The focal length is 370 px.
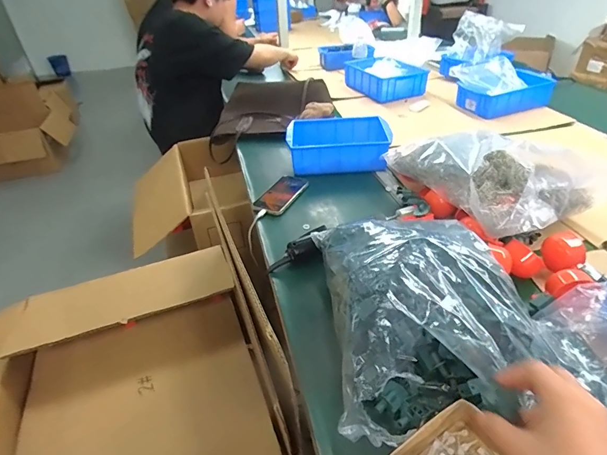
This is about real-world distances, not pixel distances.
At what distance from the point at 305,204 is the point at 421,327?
0.465m

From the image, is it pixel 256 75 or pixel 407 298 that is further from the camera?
pixel 256 75

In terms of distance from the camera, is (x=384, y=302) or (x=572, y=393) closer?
(x=572, y=393)

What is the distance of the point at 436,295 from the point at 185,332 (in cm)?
49.3

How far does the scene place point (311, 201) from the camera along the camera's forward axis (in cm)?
84.0

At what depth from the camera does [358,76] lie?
1.406 meters

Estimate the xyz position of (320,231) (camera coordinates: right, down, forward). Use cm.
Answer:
(2.9, 0.8, 66.3)

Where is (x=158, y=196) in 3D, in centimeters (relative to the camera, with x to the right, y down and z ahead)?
(-51.9, -11.1, 133.0)

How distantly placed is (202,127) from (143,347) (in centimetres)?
113.7

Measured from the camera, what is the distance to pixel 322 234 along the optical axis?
652 millimetres

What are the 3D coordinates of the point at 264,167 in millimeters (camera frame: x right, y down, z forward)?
(-107, -164, 1012)

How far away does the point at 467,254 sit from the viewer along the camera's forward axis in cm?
49.8

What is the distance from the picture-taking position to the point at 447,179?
71.0 centimetres

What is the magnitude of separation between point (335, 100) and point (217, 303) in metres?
0.882

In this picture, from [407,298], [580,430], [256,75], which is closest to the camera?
[580,430]

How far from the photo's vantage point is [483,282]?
474 millimetres

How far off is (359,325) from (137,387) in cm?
42.5

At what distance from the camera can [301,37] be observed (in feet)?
8.005

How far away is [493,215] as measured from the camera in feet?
1.946

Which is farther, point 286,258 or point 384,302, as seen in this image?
point 286,258

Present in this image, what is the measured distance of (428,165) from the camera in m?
0.734

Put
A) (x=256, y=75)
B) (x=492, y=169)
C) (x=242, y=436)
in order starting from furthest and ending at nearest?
1. (x=256, y=75)
2. (x=492, y=169)
3. (x=242, y=436)

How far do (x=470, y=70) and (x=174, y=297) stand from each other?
3.851 ft
